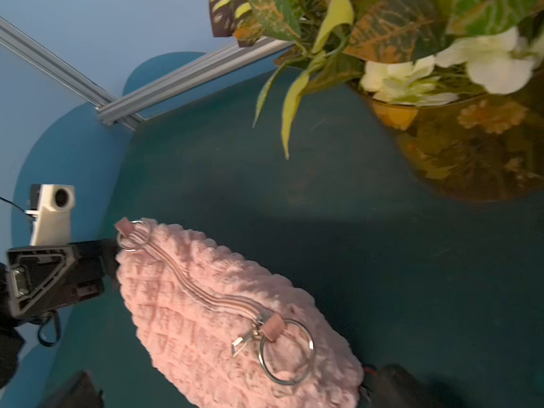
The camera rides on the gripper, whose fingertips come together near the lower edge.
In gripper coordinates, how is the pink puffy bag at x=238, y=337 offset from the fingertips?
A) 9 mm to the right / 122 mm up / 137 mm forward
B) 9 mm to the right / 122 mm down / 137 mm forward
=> B
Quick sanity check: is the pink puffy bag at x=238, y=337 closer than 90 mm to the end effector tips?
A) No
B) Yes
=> A
